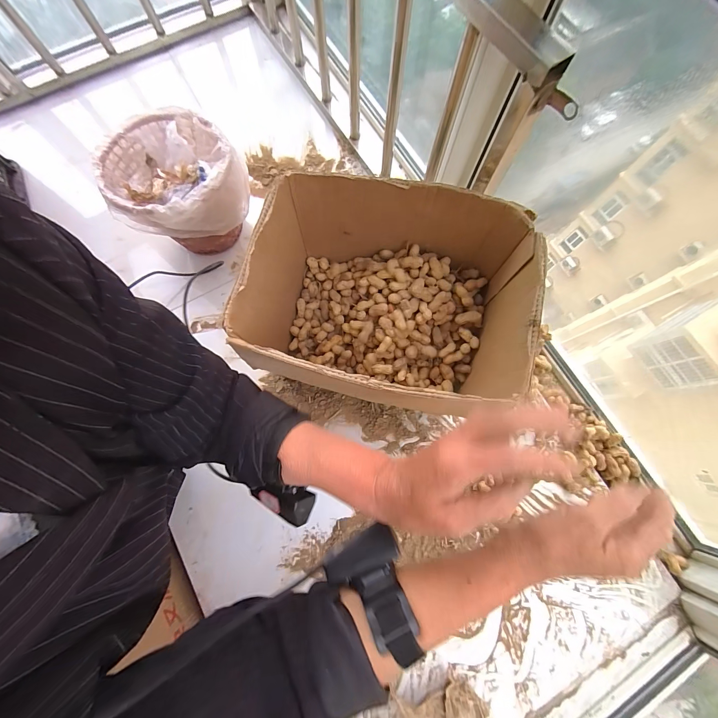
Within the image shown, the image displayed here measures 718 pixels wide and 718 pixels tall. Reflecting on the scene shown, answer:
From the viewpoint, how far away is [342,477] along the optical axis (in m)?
0.264

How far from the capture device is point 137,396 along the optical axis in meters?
0.215

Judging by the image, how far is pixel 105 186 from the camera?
475 millimetres

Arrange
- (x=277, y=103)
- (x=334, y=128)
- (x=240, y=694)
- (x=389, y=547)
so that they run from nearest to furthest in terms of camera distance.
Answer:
1. (x=240, y=694)
2. (x=389, y=547)
3. (x=334, y=128)
4. (x=277, y=103)

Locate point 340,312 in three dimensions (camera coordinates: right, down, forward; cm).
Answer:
(-3.1, -7.6, 51.0)

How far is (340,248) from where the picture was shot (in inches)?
19.87

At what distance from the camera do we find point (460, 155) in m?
0.502

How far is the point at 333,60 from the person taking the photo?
0.734 meters

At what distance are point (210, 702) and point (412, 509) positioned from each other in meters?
0.174

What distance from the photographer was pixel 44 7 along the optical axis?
653 mm

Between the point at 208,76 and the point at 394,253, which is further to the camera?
the point at 208,76

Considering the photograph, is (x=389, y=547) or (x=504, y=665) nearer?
(x=389, y=547)

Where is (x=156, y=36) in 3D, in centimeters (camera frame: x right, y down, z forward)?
(-47.9, -76.1, 73.0)

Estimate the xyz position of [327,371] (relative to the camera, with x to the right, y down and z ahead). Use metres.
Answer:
(-0.032, 0.013, 0.318)

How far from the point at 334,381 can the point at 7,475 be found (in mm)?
231

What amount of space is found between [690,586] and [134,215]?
1.043 m

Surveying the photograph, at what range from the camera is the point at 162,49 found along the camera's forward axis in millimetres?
754

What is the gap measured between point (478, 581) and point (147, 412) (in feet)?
0.946

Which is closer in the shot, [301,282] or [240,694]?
[240,694]

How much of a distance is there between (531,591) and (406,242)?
1.943ft

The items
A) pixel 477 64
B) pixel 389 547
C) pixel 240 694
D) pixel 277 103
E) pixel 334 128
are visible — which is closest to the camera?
pixel 240 694

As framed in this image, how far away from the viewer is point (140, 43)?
73.3 centimetres

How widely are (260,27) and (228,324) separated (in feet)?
2.832
